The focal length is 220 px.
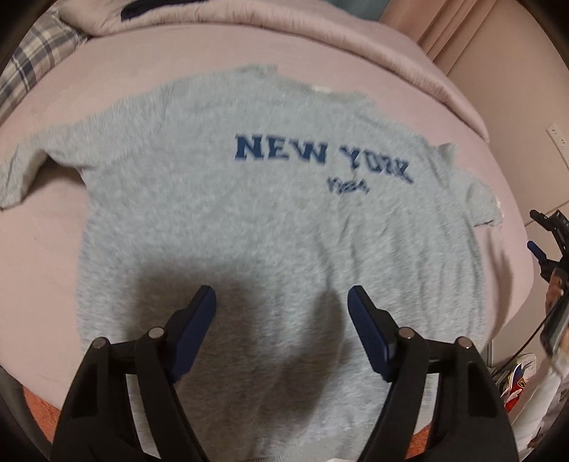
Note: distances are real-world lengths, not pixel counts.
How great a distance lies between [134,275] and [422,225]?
0.864 ft

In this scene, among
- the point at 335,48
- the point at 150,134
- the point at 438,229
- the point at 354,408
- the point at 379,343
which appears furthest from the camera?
the point at 335,48

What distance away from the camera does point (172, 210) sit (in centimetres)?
14.0

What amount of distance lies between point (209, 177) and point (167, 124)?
0.283ft

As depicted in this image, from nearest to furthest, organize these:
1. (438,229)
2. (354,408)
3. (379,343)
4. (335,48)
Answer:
(379,343) → (354,408) → (438,229) → (335,48)

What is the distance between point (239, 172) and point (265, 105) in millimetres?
108

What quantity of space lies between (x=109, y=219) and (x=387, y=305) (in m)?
0.221

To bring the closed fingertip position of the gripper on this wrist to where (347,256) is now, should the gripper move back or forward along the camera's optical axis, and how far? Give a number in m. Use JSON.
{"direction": "forward", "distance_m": 0.030}

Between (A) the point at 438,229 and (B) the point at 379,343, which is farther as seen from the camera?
(A) the point at 438,229

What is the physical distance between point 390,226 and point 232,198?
0.142 m

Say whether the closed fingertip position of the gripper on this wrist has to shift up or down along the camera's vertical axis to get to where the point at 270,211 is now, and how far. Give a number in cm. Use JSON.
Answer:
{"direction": "up", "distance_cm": 5.1}

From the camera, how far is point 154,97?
188 mm

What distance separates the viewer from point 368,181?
206 mm

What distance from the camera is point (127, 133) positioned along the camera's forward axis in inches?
6.31

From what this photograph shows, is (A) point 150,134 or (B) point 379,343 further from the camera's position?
(A) point 150,134

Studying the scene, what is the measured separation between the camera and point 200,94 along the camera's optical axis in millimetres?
202

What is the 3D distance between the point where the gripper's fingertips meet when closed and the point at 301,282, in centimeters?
1.7

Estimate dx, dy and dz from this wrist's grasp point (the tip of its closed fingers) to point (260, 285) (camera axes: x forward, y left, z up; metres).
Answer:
(0.004, 0.016, 0.002)

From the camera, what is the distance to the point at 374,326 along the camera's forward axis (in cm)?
7.9

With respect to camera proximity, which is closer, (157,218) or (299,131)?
(157,218)

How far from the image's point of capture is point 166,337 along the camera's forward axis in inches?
2.64

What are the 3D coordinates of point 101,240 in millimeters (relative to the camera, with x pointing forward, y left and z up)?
(115, 131, -5)

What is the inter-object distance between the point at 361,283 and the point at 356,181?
0.100 m

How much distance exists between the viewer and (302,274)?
146 millimetres

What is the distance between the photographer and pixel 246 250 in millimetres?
143

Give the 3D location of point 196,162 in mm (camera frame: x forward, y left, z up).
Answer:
(162, 73, 57)

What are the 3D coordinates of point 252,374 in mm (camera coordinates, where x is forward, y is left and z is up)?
(109, 19, -84)
